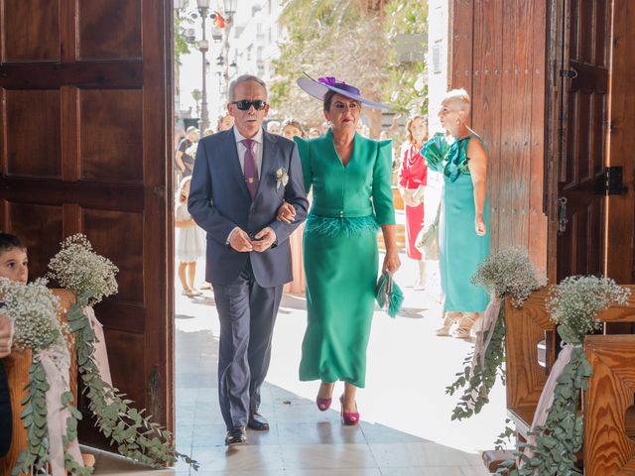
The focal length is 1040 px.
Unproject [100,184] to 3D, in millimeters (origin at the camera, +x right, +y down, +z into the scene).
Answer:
(-1145, -280, 5488)

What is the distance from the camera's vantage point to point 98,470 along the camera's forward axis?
5.40m

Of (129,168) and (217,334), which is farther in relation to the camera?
(217,334)

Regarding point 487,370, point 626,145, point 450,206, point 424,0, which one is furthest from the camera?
point 424,0

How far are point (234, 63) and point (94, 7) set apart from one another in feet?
135

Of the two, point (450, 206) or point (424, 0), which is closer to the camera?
point (450, 206)

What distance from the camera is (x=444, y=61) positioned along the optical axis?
10.5m

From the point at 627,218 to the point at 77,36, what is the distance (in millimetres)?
3216

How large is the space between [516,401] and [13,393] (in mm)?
2249

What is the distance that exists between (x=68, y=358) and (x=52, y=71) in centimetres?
225

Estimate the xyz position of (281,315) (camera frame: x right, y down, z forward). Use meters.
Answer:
(-0.37, 0.80, 10.73)

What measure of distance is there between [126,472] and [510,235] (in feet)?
15.2

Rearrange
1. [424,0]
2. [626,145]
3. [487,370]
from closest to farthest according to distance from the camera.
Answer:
1. [487,370]
2. [626,145]
3. [424,0]

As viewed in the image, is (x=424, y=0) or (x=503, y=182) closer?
(x=503, y=182)

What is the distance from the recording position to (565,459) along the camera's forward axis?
3922mm

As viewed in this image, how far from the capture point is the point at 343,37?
3475cm

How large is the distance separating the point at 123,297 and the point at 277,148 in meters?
1.25

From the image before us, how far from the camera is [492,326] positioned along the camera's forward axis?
4.81 metres

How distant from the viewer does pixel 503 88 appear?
8961 millimetres

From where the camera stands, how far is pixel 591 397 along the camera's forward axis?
3.70 m

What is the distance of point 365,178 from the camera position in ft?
20.9

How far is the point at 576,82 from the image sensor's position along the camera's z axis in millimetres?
5414

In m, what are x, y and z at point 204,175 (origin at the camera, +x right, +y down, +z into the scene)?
(-0.64, -0.36, 5.91)
